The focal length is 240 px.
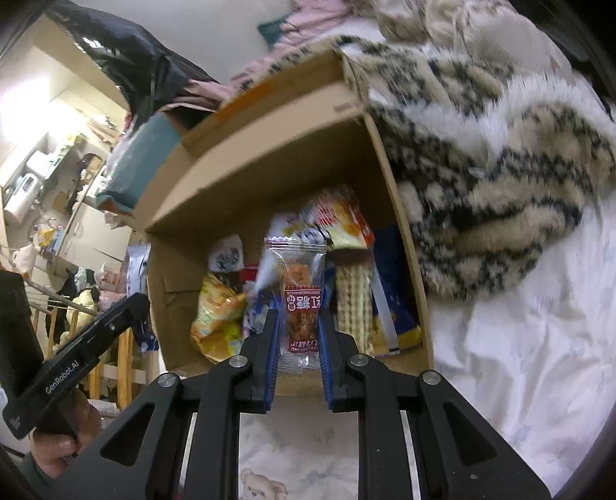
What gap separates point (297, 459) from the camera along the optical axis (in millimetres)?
191

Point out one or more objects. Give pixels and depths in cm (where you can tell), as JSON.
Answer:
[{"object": "red label", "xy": [299, 304], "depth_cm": 11.9}, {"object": "open cardboard box", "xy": [270, 154], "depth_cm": 16.5}, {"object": "striped furry blanket", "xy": [500, 184]}]

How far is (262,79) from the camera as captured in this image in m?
0.299

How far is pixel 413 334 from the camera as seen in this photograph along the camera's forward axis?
170 mm

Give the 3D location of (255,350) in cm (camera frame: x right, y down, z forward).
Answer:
(-1.7, 3.7, 8.7)

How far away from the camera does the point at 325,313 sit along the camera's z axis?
116 mm

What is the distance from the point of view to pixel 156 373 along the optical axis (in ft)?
3.719

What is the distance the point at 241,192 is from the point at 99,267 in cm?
252.7

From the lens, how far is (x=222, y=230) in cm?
31.4

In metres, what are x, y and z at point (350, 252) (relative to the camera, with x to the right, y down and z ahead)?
(0.042, -0.003, 0.191)

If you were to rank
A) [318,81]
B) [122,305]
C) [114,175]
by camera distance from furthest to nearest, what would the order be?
1. [114,175]
2. [318,81]
3. [122,305]

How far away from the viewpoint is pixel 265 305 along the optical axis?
8.92 inches

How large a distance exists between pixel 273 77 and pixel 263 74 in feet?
0.257

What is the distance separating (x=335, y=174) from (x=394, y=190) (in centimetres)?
10.5

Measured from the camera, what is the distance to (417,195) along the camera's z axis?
0.200 metres

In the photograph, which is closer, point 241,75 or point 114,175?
point 114,175

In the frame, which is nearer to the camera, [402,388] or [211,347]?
[402,388]

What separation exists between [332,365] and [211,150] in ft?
1.129
